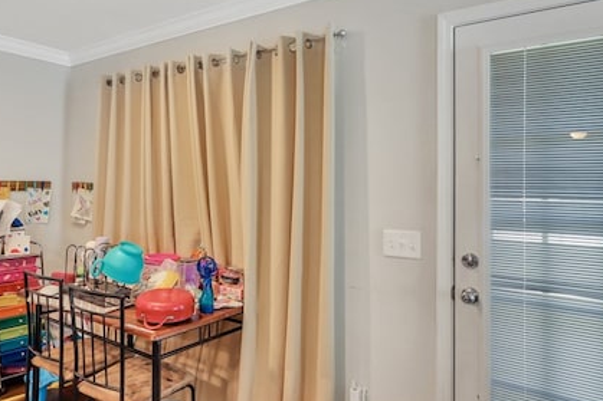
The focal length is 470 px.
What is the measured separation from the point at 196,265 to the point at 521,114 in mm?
1641

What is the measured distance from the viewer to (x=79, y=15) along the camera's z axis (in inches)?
105

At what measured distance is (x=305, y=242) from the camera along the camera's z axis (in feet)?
7.73

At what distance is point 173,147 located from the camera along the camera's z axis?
9.08 ft

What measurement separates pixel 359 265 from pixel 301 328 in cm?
43

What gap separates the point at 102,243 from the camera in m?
2.91

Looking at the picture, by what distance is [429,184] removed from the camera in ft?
6.80

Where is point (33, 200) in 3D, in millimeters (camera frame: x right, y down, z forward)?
(-2036, 2, 3356)

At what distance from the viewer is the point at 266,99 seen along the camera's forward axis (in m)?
2.46

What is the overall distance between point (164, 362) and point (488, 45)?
2350 millimetres

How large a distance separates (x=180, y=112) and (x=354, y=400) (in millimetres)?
1840

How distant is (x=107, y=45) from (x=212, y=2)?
115cm

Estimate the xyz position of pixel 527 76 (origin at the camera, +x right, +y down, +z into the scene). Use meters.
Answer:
(0.86, -0.48, 1.86)

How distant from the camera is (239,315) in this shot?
2580mm

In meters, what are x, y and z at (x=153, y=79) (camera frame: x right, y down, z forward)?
(-0.97, -0.79, 2.91)

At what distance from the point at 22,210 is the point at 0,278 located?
0.61 m

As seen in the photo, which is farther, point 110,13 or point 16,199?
point 16,199

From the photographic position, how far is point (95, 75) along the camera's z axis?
3.38 m

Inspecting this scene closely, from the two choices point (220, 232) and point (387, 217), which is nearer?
point (387, 217)

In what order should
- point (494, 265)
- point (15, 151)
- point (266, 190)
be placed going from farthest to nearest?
point (15, 151) → point (266, 190) → point (494, 265)

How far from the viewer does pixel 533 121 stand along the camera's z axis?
186cm

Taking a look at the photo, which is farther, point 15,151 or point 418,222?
point 15,151

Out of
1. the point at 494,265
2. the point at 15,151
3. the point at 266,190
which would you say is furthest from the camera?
the point at 15,151
